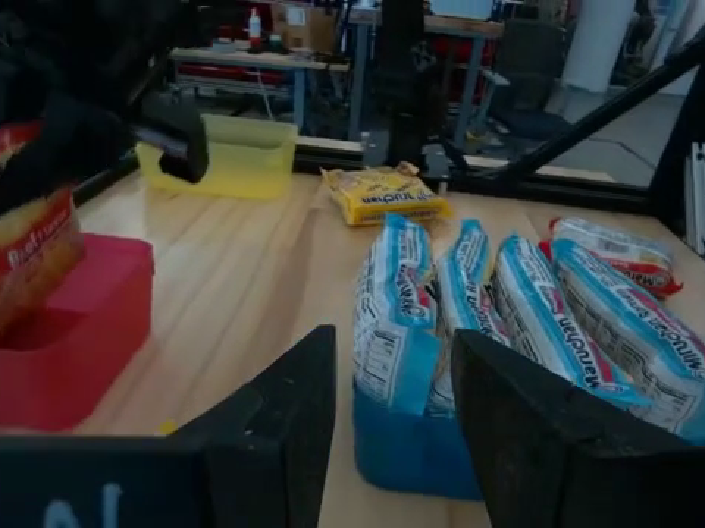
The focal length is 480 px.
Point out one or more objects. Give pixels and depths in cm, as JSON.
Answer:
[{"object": "blue tray", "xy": [406, 455], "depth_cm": 23.2}]

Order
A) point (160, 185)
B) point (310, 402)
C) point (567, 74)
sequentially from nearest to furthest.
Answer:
point (310, 402) → point (160, 185) → point (567, 74)

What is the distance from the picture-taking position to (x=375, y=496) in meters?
0.259

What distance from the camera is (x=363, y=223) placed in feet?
1.798

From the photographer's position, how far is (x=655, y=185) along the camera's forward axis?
25.84 inches

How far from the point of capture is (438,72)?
62.4 cm

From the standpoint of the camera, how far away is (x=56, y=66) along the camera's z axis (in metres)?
0.261

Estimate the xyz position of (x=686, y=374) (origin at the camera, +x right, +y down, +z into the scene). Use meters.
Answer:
(0.147, 0.049, 0.205)

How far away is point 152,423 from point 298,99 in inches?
119.19

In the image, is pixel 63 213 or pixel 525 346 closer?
pixel 525 346

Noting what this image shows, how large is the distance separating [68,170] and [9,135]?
0.106 feet

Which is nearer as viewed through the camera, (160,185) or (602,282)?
(602,282)

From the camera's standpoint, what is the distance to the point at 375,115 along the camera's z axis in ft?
2.191

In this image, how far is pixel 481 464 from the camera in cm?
8.8

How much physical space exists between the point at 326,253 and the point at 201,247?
125 mm

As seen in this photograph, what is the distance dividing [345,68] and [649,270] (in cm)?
252.5

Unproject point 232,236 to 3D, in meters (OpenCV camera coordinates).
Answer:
(-0.126, -0.028, 0.501)

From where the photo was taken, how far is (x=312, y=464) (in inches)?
2.97
